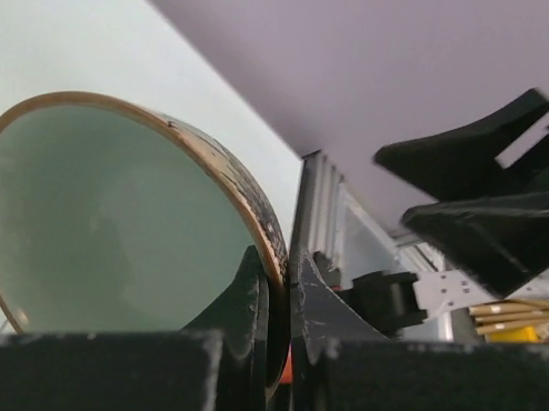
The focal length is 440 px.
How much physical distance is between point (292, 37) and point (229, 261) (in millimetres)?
549

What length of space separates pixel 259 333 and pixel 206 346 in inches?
1.80

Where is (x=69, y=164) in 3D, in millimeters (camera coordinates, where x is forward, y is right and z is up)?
(157, -73, 15)

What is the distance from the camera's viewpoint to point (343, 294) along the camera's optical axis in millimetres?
594

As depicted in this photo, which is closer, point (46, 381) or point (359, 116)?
point (46, 381)

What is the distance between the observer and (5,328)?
1.019 ft

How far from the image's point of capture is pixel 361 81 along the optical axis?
67.9 centimetres

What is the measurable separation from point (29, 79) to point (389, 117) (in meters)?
0.53

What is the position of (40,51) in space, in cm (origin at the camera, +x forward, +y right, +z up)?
(40.6, -21.7, 14.3)

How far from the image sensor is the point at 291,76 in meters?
0.69

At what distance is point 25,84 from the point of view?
383 mm

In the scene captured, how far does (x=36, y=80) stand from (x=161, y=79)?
158mm

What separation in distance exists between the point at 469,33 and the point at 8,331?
633 millimetres

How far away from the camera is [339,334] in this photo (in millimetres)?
79

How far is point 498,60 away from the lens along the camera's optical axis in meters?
0.62

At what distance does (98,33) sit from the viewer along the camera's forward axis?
46.7cm

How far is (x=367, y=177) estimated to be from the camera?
2.745ft

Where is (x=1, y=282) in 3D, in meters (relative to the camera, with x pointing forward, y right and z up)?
(0.163, -0.101, -0.028)

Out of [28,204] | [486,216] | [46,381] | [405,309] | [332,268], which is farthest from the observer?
[332,268]

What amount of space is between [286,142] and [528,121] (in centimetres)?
53.1

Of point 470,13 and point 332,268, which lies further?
point 332,268

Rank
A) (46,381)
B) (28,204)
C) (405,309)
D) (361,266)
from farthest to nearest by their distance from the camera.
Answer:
(361,266) → (405,309) → (28,204) → (46,381)
